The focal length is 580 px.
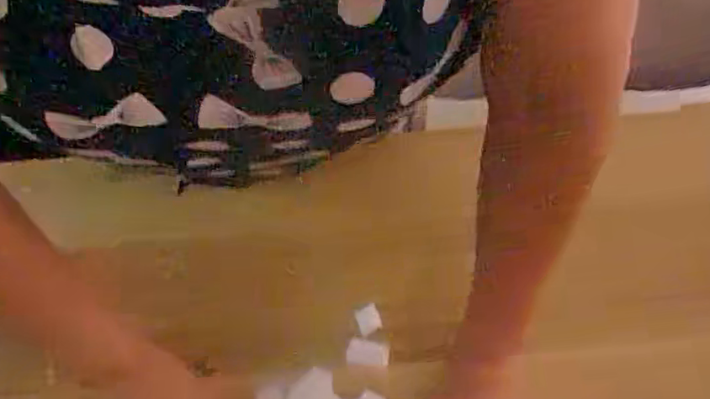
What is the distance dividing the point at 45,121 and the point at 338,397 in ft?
1.166

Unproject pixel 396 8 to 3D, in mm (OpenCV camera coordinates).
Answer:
(20, -91, 275)

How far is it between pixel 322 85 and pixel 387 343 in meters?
0.307

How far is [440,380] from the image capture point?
1.679 feet

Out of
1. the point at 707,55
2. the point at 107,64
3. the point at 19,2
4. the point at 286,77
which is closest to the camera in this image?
the point at 19,2

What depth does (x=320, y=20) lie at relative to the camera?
0.276 m

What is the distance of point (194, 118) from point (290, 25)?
0.073 meters

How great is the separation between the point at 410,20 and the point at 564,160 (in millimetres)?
145

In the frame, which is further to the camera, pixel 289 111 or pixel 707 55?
pixel 707 55

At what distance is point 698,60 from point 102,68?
0.501 meters

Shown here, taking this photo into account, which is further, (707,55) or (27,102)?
(707,55)

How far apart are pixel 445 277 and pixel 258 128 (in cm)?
26.4

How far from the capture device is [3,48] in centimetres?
25.3

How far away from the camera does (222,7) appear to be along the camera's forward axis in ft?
0.883

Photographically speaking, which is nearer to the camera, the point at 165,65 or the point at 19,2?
the point at 19,2

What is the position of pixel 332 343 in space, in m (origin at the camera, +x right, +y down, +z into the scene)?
(-0.021, 0.136, 0.544)

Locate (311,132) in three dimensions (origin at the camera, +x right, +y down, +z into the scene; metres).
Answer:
(-0.026, -0.040, 0.344)

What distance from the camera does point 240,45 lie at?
283mm

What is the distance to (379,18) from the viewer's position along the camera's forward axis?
0.910 ft

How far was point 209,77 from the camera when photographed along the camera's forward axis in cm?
29.1

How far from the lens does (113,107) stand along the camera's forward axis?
0.287m

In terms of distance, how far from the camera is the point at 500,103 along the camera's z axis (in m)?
0.391

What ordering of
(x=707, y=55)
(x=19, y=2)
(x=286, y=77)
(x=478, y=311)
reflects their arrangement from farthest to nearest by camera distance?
(x=707, y=55)
(x=478, y=311)
(x=286, y=77)
(x=19, y=2)
